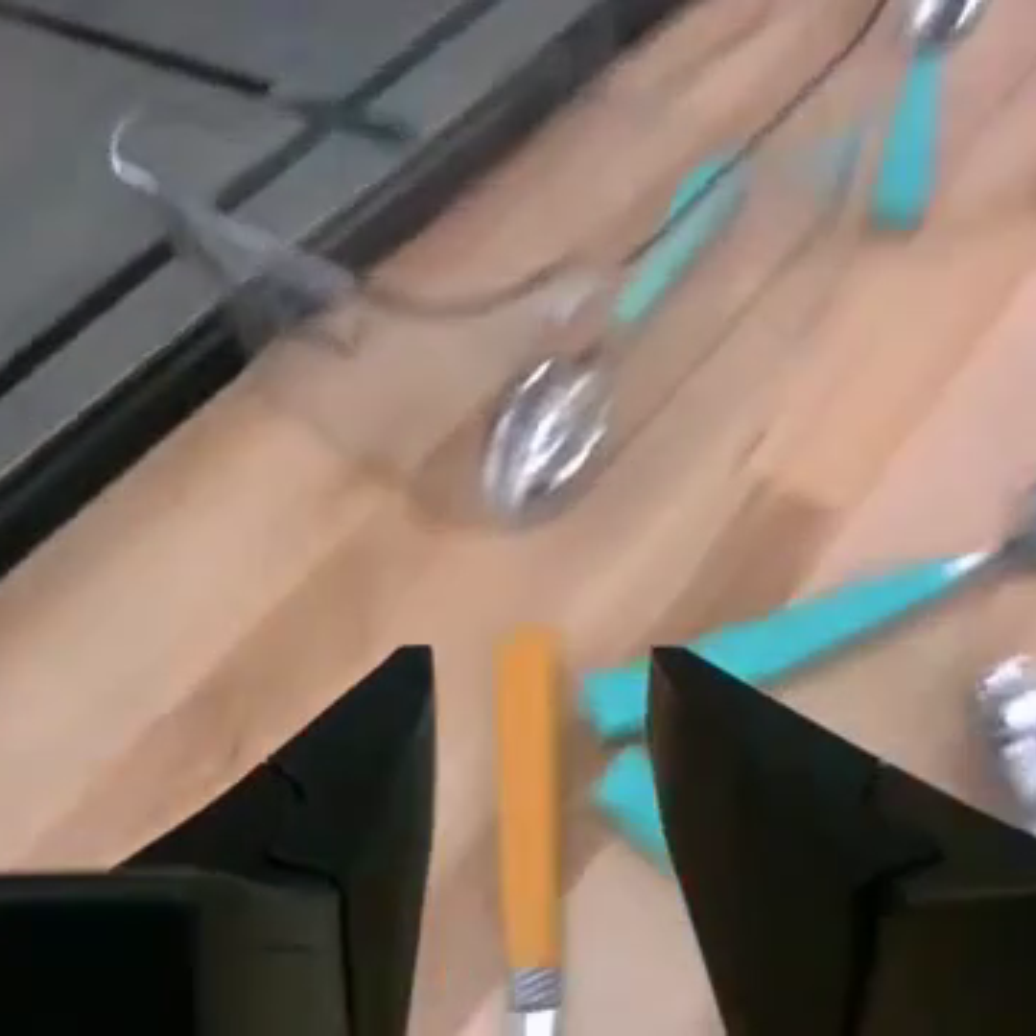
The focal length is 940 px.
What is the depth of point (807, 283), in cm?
35.5
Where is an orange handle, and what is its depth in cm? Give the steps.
Position in the image: (525, 660)
Edges: (528, 628), (528, 968)
Size in the image = 968 - 628 = 340 px
True size ≈ 9.5 cm
Distance from the camera = focal length · true size / size in the image = 940 · 9.5 / 340 = 26.3 cm
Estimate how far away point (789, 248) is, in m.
0.368
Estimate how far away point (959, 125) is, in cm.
39.5
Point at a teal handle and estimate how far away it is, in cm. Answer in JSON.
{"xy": [755, 648], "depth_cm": 26.6}
